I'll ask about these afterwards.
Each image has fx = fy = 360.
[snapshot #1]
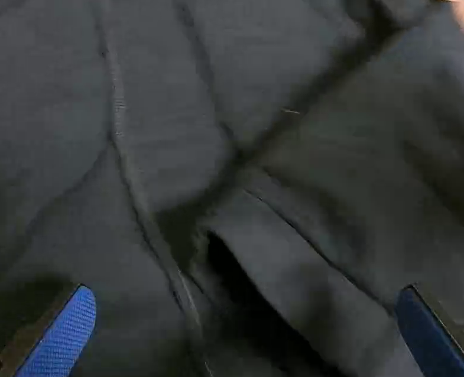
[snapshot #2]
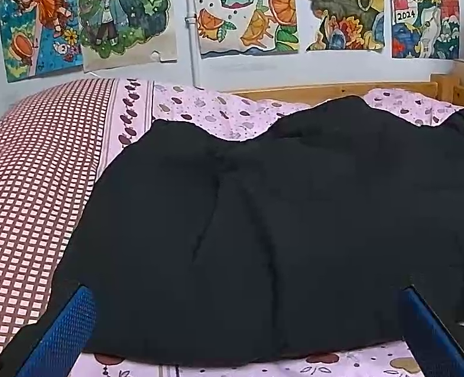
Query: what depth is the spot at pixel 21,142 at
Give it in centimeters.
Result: 41.3
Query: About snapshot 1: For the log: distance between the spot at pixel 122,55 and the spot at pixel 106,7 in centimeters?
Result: 4.1
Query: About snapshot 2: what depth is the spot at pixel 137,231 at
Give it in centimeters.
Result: 23.3
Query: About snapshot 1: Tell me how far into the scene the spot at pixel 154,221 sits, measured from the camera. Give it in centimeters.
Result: 14.1
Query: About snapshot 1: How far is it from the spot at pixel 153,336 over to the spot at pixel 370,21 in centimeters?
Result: 31.8
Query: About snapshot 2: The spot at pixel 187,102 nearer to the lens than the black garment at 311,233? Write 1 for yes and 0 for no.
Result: 0
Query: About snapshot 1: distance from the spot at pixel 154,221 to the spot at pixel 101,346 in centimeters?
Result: 5.3
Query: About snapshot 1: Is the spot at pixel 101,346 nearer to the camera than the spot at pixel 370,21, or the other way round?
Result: spot at pixel 101,346
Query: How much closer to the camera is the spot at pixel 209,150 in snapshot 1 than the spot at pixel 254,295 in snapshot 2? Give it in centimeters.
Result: 3.2
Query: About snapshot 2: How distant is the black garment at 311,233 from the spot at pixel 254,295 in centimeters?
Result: 5.5
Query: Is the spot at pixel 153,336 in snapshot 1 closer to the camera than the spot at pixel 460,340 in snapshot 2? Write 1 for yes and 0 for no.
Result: 0
